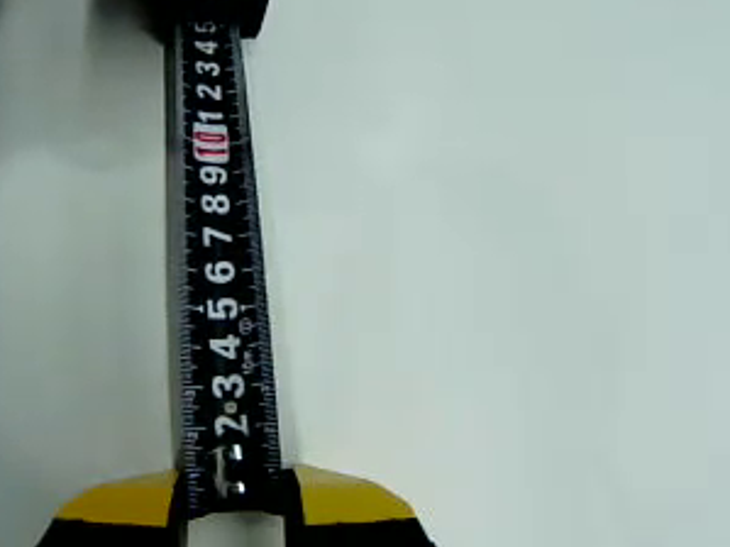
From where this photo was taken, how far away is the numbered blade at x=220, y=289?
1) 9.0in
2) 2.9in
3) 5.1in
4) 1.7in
3
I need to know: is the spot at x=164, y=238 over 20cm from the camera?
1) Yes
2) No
2
